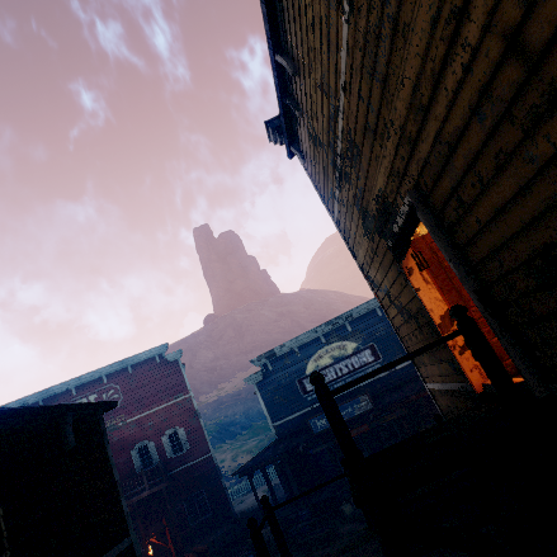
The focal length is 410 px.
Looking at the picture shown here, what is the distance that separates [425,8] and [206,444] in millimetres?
28065

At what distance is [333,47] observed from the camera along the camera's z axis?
478 cm

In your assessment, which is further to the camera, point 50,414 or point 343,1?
point 50,414

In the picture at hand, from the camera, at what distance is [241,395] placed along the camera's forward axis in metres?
67.7

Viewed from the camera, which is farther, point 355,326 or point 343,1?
point 355,326

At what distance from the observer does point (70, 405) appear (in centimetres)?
605

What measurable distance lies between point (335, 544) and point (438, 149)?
23.0 feet

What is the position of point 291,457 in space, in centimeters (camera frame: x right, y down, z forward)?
(68, 988, 2315)

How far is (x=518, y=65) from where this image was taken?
2.36m

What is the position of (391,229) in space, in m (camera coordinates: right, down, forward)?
(1.63, -0.73, 5.93)

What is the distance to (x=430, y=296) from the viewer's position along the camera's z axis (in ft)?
19.0

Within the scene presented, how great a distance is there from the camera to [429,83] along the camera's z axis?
10.7 feet

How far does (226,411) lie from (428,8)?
66.6m

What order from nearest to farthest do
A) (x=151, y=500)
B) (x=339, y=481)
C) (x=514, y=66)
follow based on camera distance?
1. (x=514, y=66)
2. (x=339, y=481)
3. (x=151, y=500)

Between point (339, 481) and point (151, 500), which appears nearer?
point (339, 481)

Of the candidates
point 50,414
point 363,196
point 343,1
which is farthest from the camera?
point 363,196

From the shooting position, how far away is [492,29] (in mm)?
2413

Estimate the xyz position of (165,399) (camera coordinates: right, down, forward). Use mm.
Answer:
(-7663, 8106, 27655)

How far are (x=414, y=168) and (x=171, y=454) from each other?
26.7 metres

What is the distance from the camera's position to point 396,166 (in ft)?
15.5

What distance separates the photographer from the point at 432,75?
10.5ft

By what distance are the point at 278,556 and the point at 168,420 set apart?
37.4 feet

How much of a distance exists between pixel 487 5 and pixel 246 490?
4415 cm
